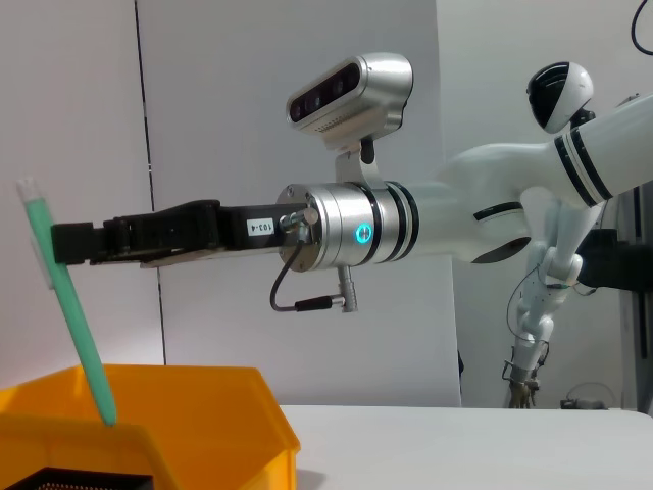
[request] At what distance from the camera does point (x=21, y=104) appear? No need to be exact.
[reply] 0.6m
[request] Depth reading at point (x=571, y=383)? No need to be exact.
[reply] 2.5m
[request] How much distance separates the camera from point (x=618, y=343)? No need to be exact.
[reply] 2.5m
